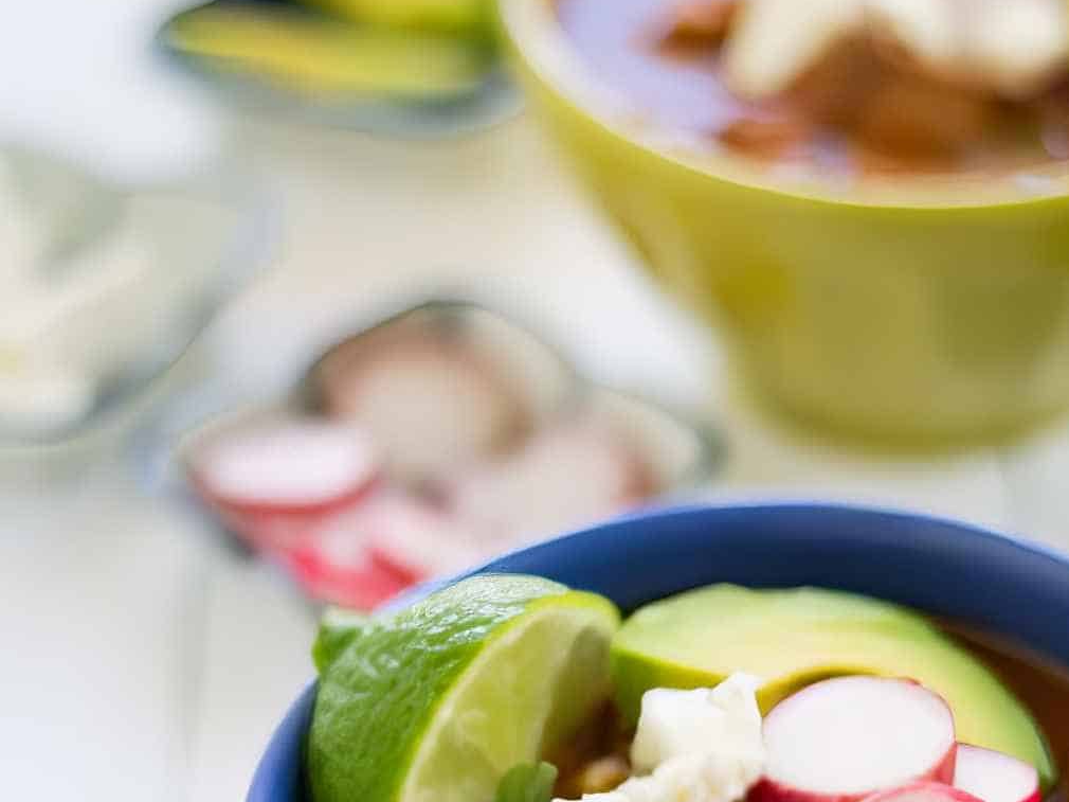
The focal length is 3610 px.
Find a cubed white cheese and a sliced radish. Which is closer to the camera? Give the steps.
Cubed white cheese: at (797, 5), depth ≈ 61.6 cm
Sliced radish: at (851, 747), depth ≈ 45.8 cm
Compare the depths: 45.8 < 61.6
Closer to the camera: sliced radish
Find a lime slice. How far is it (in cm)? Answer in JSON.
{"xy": [448, 716], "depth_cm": 46.0}
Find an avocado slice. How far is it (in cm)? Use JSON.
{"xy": [812, 656], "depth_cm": 48.1}
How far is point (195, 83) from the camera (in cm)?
70.9
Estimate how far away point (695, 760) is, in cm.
45.2
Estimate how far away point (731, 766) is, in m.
0.454
